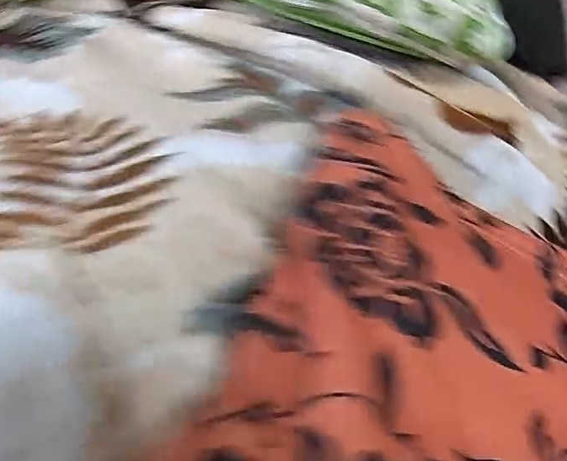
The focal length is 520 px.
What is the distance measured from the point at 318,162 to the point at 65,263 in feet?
0.414

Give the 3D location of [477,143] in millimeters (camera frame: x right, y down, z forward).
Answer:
(147, -72, 371)

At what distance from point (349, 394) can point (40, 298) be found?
0.126 metres

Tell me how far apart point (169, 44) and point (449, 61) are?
24.6 cm

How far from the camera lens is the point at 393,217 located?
233 millimetres

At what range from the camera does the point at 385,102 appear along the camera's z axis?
1.267 ft

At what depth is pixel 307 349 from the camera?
0.169 meters

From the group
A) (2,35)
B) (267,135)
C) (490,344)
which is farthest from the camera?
(2,35)

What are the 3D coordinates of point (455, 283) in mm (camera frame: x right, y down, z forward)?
(77, 20, 223)

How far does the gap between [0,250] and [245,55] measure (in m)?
0.275

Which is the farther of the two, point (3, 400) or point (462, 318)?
point (462, 318)

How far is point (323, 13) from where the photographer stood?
0.443 meters

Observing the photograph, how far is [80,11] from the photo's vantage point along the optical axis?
0.448 metres

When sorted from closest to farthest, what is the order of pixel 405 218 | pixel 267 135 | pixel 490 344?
1. pixel 490 344
2. pixel 405 218
3. pixel 267 135

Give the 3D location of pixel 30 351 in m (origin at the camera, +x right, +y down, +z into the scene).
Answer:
(-0.093, 0.042, 0.171)

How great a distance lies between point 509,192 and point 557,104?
8.49 inches

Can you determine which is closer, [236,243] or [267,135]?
[236,243]

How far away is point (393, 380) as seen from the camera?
174 mm

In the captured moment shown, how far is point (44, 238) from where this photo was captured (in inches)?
8.91

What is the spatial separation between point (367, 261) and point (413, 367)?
0.046 m

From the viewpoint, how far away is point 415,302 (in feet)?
0.676

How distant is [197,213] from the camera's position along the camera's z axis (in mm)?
260

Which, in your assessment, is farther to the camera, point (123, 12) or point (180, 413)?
point (123, 12)
